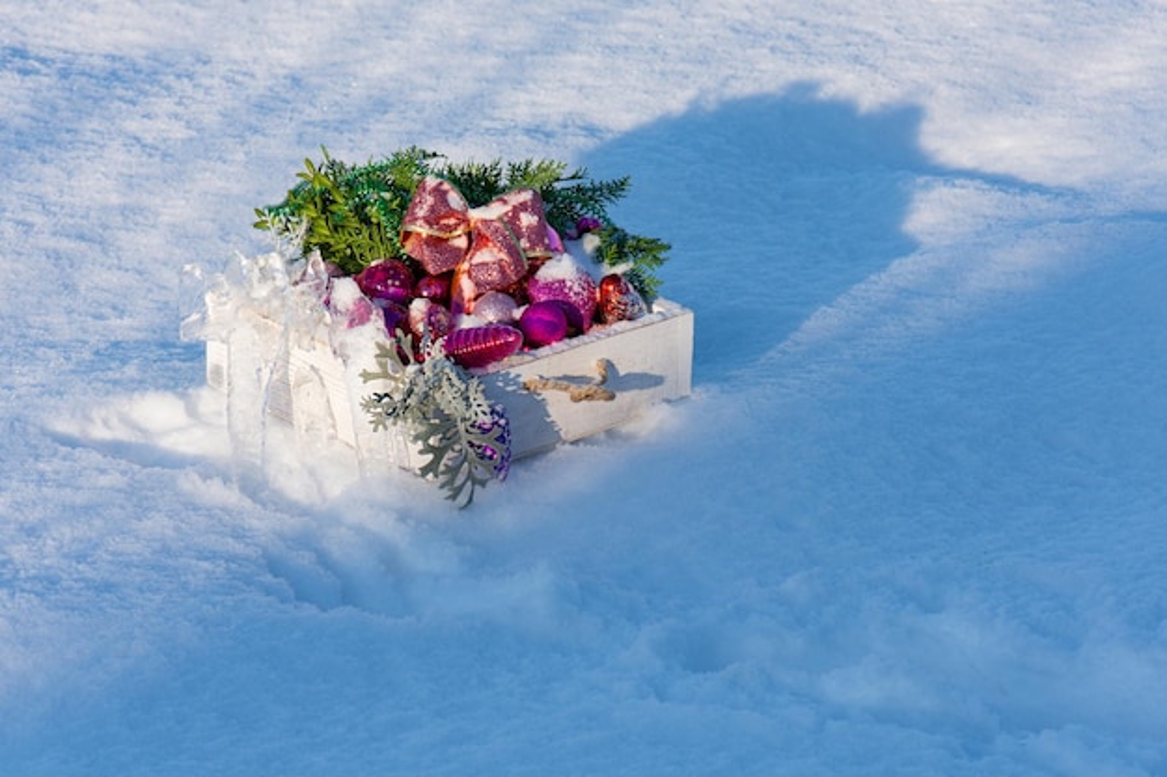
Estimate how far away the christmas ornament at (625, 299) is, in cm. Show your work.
Endpoints: (612, 273), (612, 324)
Actual size ≈ 10.7 cm
Apparent size = 324 - 273 = 51 px
Focal length ≈ 1660 px
Distance = focal length · actual size / apparent size = 1660 · 10.7 / 51 = 348.3 cm
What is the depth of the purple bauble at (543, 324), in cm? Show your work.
Endpoints: (517, 323), (568, 323)
Actual size ≈ 10.2 cm
Apparent size = 568 - 517 = 51 px
Distance = focal length · actual size / apparent size = 1660 · 10.2 / 51 = 332.0 cm
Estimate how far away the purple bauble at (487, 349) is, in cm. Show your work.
Endpoints: (442, 349), (523, 338)
Actual size ≈ 16.0 cm
Apparent size = √((523 - 442)² + (349 - 338)²) = 82 px
Distance = focal length · actual size / apparent size = 1660 · 16.0 / 82 = 323.9 cm
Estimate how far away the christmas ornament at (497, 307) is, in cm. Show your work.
Endpoints: (472, 307), (518, 307)
Actual size ≈ 9.3 cm
Apparent size = 518 - 472 = 46 px
Distance = focal length · actual size / apparent size = 1660 · 9.3 / 46 = 335.6 cm
